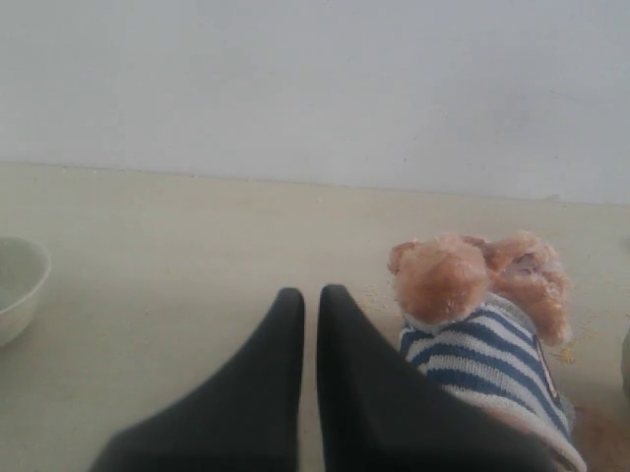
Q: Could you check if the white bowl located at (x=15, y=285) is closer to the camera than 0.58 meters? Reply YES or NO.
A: YES.
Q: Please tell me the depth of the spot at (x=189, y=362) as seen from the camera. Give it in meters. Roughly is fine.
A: About 0.38 meters.
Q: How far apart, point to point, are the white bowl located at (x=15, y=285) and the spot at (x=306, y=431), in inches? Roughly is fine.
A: I get 11 inches.
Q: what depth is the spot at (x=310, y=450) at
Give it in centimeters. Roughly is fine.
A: Depth: 31 centimeters.
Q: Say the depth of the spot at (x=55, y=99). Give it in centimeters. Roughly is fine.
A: I'd say 65 centimeters.
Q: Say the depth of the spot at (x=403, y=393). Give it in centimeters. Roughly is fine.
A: About 8 centimeters.
